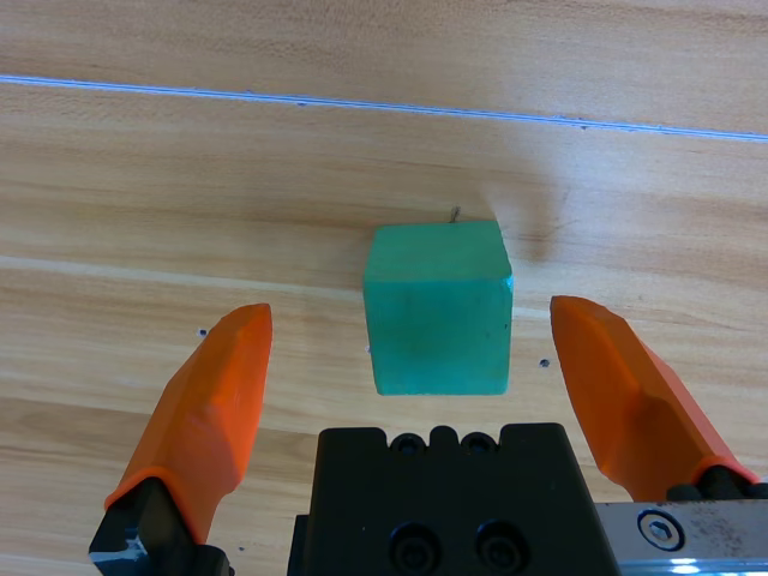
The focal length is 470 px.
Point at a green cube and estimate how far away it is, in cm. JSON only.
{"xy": [439, 307], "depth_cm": 12.8}
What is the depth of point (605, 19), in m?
0.126
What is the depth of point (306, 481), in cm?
23.4
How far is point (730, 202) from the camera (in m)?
0.146
